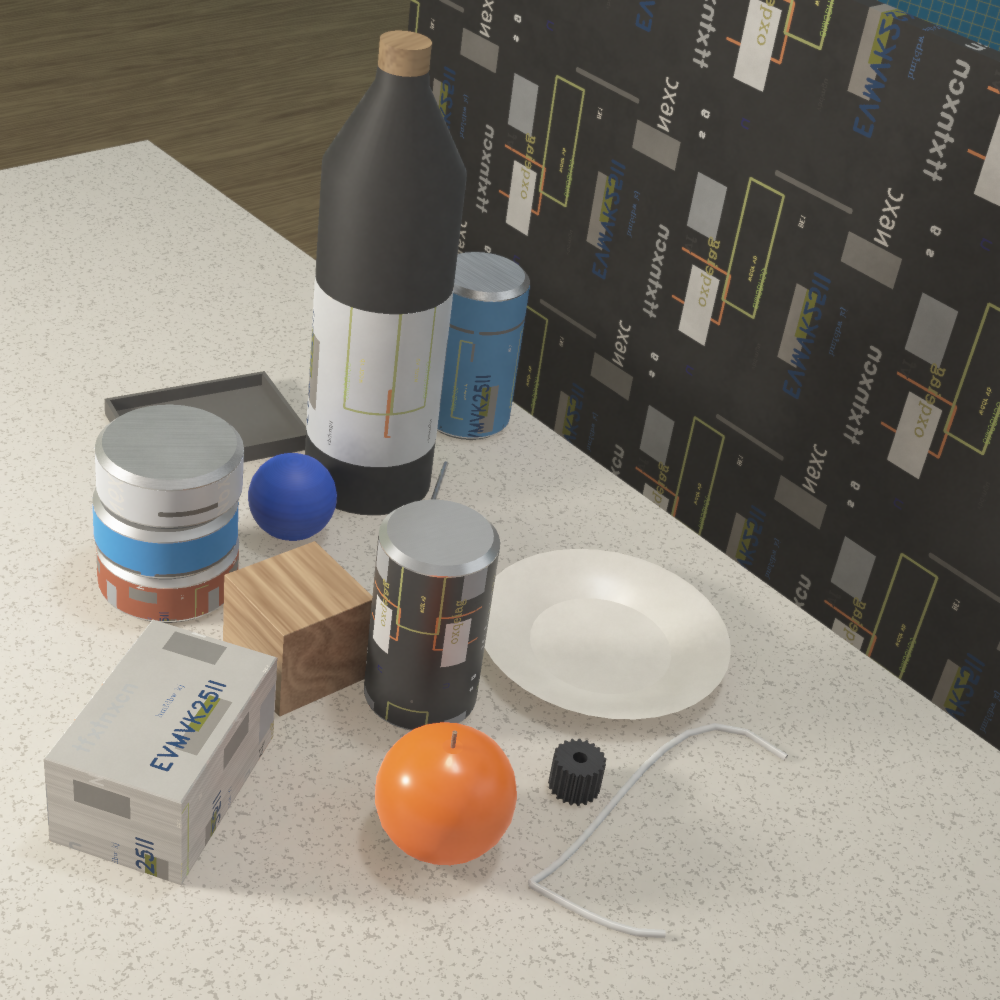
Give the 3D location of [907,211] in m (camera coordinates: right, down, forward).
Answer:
(0.324, -0.230, 1.242)

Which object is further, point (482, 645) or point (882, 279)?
point (882, 279)

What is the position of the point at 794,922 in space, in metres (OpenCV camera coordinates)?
(0.153, 0.219, 0.811)

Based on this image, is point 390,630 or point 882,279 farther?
point 882,279

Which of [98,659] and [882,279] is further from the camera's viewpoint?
[882,279]

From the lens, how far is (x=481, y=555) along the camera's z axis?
0.829 metres

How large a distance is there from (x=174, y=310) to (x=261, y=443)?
21.1 centimetres

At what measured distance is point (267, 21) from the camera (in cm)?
384.5

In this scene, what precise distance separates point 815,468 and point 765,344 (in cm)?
12.0

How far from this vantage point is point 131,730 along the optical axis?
78.0 cm

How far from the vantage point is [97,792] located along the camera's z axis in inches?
29.95

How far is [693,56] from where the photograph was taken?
135.7 cm

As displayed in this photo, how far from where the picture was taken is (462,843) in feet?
2.556

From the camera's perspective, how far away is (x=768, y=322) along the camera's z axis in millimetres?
1389

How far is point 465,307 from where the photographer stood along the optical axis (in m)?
1.067

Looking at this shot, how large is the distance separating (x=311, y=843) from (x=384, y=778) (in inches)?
2.34

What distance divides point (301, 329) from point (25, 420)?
0.239 m

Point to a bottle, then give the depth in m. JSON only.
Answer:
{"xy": [384, 286], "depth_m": 0.945}
